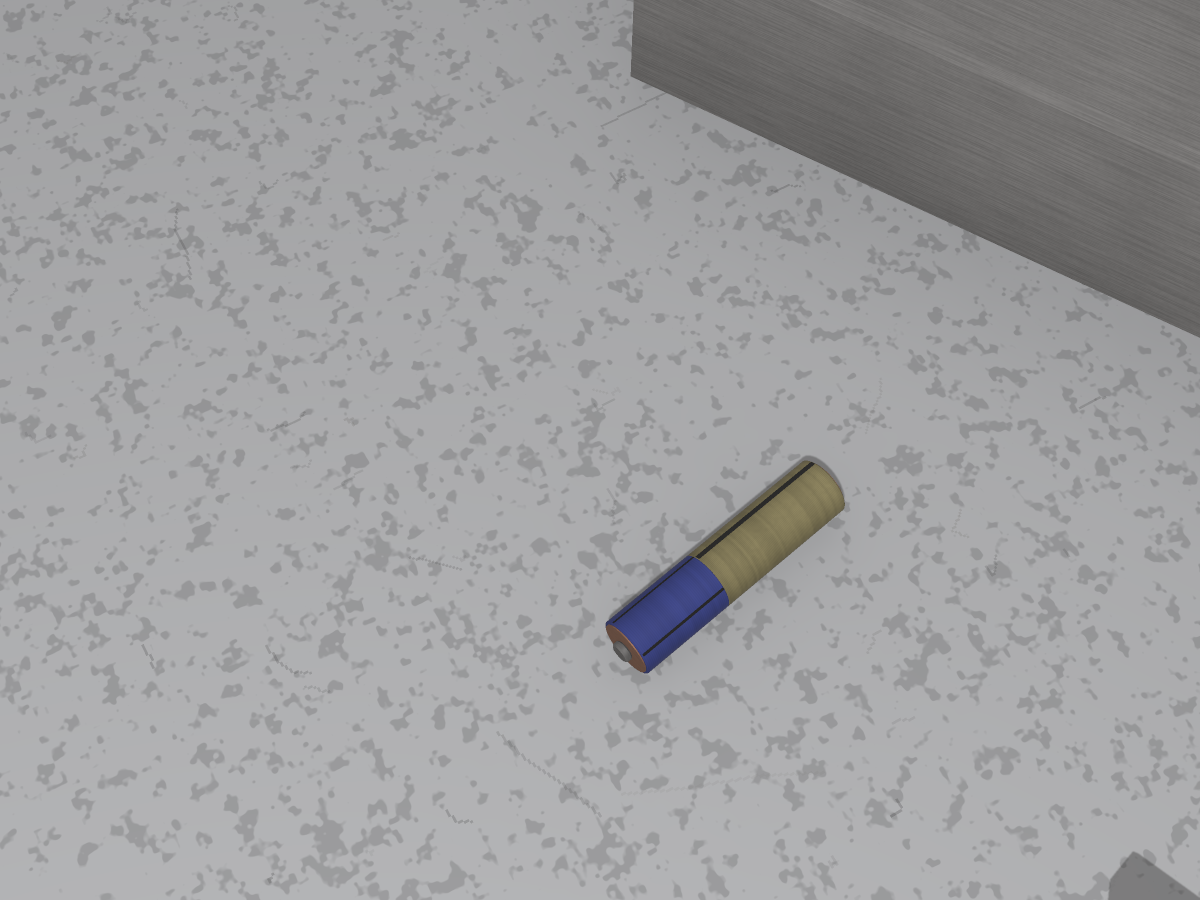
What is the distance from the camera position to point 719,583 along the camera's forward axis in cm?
27.3

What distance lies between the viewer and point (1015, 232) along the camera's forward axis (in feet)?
1.010

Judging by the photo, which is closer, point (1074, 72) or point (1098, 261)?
point (1098, 261)

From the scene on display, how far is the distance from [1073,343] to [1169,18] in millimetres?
75

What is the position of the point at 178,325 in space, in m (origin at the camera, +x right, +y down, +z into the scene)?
(-0.075, -0.022, 0.304)

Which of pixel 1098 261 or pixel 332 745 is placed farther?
pixel 1098 261

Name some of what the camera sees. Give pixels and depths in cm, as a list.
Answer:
- battery [724, 566]: 27.4 cm

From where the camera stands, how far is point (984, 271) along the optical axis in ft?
1.020

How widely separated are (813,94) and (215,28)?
0.385 feet

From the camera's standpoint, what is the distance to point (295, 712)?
27.3 centimetres

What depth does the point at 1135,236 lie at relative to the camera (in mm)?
292

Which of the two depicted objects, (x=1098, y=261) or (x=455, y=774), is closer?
(x=455, y=774)

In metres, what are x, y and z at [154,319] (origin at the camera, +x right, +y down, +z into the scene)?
(-0.079, -0.023, 0.305)

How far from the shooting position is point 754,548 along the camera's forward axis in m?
0.276

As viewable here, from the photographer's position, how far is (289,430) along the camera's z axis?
0.295 meters

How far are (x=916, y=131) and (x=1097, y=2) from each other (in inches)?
2.49

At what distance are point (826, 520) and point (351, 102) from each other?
0.402 feet

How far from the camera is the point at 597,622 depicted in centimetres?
28.1
